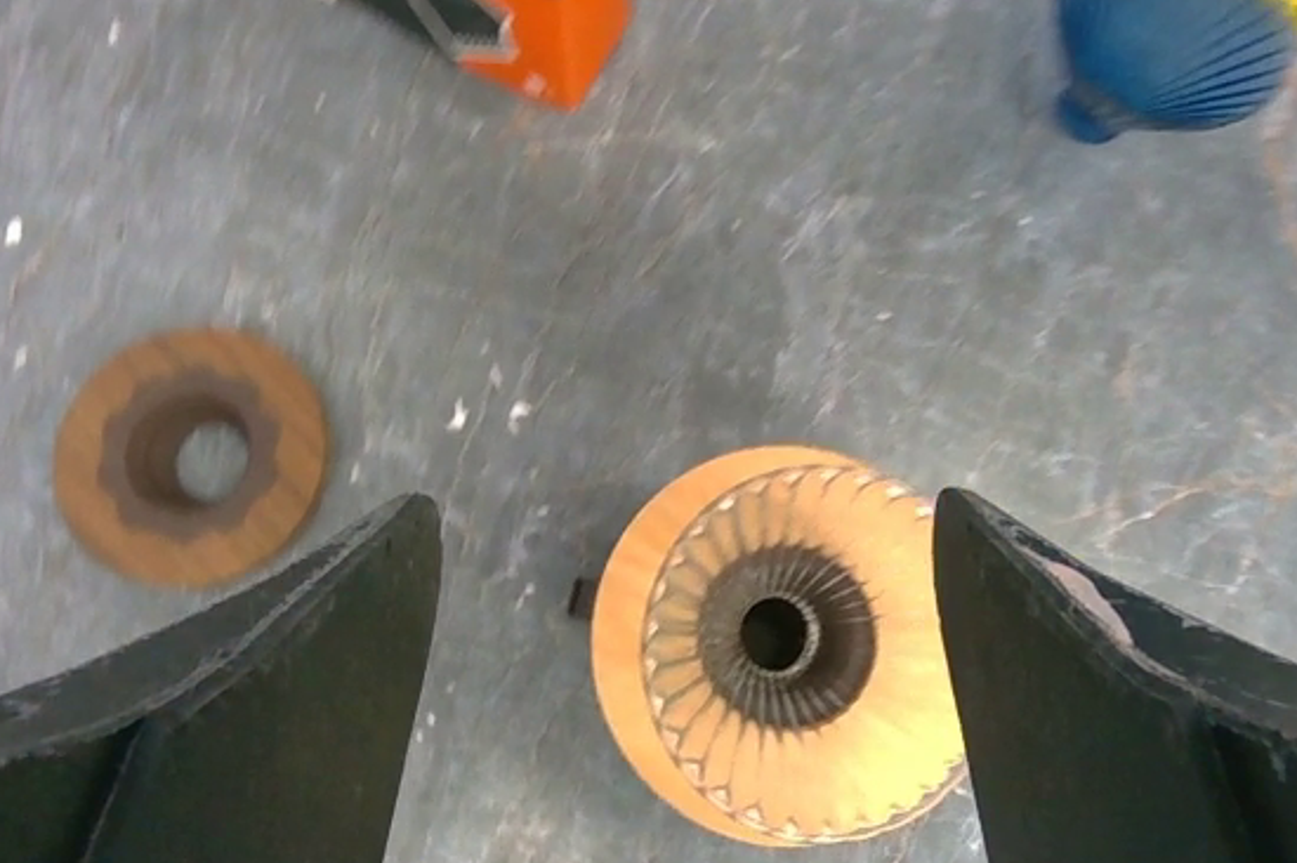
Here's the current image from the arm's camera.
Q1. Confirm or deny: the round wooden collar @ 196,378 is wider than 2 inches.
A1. Yes.

